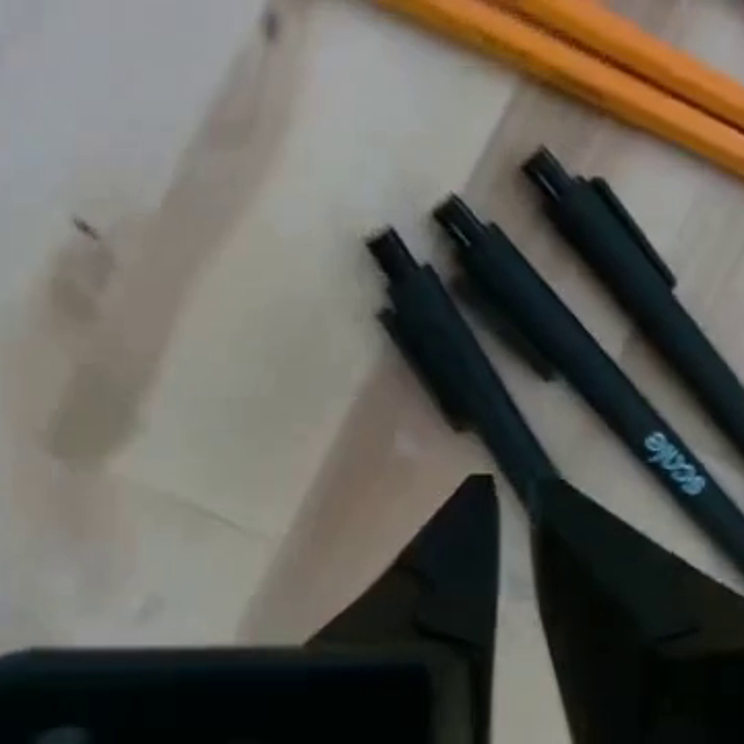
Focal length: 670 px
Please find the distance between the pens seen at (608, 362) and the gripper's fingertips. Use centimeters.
roughly 4.7 centimeters
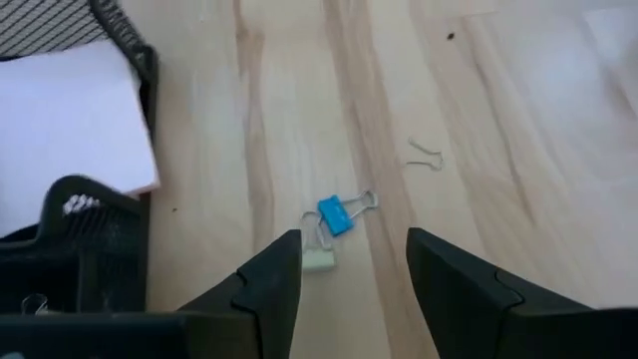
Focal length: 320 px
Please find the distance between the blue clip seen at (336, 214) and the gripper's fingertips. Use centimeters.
roughly 2.8 centimeters
